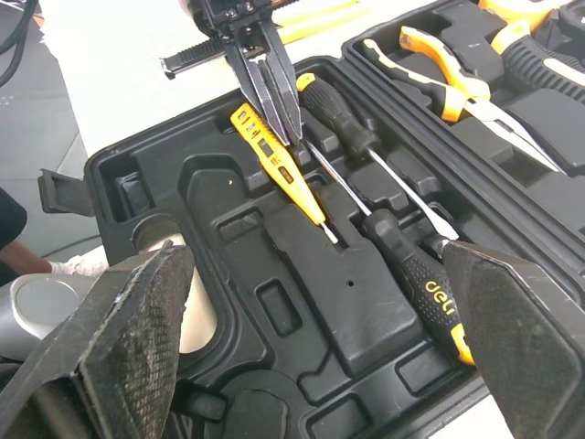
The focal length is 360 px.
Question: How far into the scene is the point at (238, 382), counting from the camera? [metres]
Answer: about 0.166 metres

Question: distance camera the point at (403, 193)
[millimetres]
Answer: about 203 millimetres

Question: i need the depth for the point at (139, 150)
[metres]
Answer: about 0.242 metres

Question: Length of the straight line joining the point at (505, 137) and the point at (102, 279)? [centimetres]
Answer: about 22.7 centimetres

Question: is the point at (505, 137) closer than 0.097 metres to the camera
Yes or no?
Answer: no

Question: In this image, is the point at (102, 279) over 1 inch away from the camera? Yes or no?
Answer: yes

